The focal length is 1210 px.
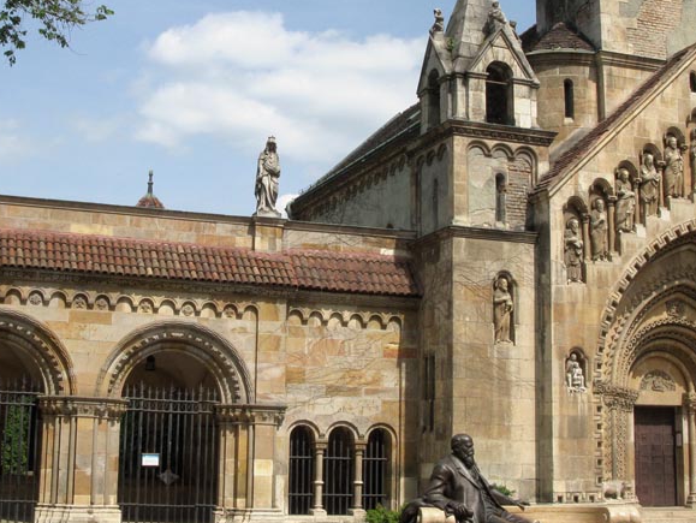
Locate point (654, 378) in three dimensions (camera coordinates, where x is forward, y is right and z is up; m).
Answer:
(31.52, 7.89, -2.99)

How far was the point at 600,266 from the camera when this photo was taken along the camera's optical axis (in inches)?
1135

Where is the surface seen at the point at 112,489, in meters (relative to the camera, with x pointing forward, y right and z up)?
(26.67, -5.11, -4.93)

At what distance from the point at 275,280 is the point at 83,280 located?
4.33m

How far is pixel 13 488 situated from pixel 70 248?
8374 millimetres

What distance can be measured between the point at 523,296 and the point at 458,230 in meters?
2.18

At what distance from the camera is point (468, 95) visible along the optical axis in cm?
2918

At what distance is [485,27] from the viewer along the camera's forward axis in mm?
30346

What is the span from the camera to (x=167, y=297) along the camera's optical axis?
1079 inches

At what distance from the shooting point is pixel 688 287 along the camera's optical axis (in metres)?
30.7

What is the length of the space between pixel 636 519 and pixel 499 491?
30.4 ft

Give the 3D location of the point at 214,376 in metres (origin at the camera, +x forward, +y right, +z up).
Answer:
(28.10, -3.06, -2.64)

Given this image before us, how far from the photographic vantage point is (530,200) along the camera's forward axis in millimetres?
29014

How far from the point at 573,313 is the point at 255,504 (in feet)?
27.8

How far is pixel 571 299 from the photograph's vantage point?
2838cm

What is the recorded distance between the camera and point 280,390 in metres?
27.9

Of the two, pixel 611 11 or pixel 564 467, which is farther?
pixel 611 11

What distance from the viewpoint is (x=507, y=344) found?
28.0 m

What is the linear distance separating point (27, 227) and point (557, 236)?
1220cm
